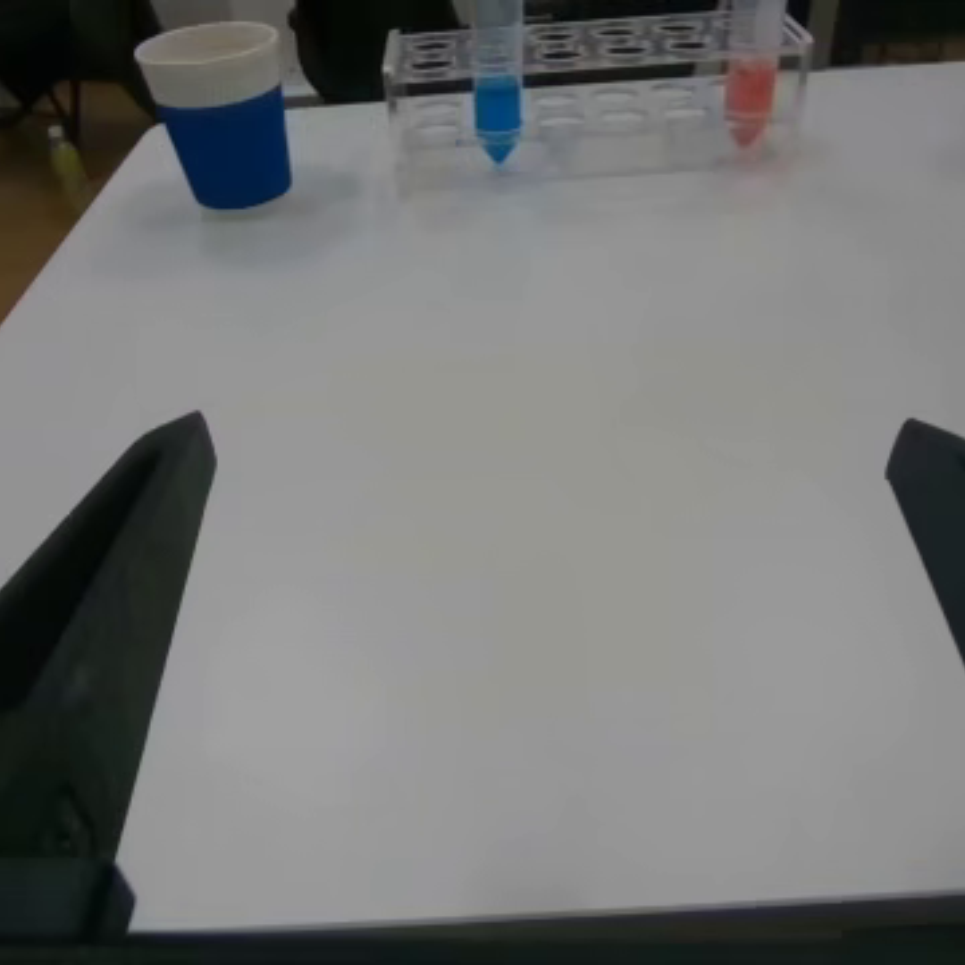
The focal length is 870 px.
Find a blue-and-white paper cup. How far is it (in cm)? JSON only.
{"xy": [210, 65], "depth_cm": 44.4}
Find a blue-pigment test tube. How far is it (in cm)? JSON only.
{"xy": [489, 79], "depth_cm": 49.1}
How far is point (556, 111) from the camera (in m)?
0.58
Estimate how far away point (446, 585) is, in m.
0.29
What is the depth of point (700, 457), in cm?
33.2
